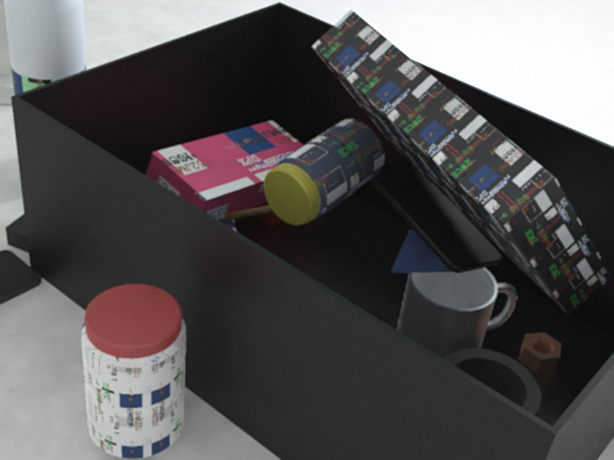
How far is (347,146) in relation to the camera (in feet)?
2.794

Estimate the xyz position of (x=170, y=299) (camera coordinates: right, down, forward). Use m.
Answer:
(-0.119, 0.061, 0.763)

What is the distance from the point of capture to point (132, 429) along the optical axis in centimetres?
76.7

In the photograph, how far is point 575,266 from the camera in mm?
748

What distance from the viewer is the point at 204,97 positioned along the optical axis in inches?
42.74

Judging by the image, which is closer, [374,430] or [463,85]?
[374,430]

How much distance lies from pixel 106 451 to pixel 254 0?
110.3 cm

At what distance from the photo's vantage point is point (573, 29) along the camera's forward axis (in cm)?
172.8

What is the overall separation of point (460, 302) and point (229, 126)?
0.396 metres

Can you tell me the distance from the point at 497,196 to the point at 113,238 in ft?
1.242

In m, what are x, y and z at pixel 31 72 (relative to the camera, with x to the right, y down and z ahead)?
(-0.323, -0.185, 1.026)

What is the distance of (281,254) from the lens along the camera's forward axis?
1.055 m

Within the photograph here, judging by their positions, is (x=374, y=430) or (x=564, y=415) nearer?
(x=564, y=415)

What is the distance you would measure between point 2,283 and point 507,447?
0.592 meters

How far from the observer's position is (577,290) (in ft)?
2.548

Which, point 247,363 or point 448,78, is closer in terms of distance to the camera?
point 247,363

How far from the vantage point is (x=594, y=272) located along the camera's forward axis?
2.532 feet
